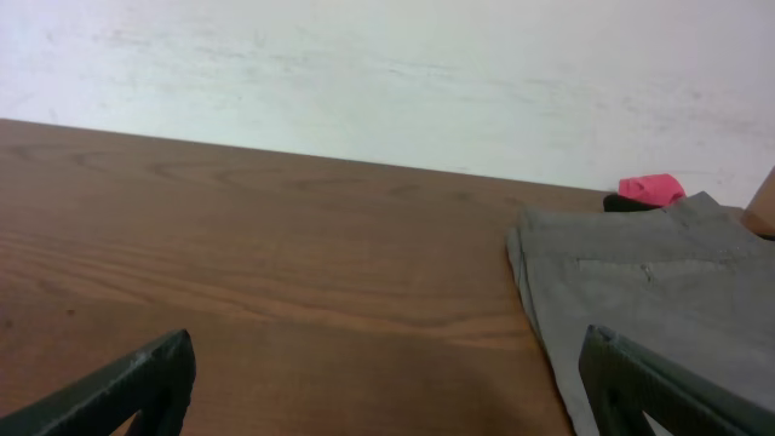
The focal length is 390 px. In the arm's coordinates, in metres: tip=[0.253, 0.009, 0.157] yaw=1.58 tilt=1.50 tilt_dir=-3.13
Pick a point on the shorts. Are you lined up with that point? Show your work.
Shorts: pixel (664, 300)
Spot straight below the gripper: below the image
Gap right in the image ≈ 0.256 m
Gap up in the image ≈ 0.203 m
Image right, in the arm's axes = (cos(yaw), sin(yaw)) = (cos(1.58), sin(1.58)) = (-0.009, 1.000)
Image up, in the arm's axes = (-sin(yaw), cos(yaw)) = (-1.000, -0.009)
Move = gap right × image right + gap up × image up = 0.256 × (-0.009, 1.000) + 0.203 × (-1.000, -0.009) = (-0.205, 0.254) m
Goal = tip + move = (0.253, 0.009) + (-0.205, 0.254) = (0.048, 0.263) m
Distance to move = √((-0.205)² + 0.254²) = 0.326 m
Lined up (within 0.02 m)? 0.326 ≥ 0.02, so no
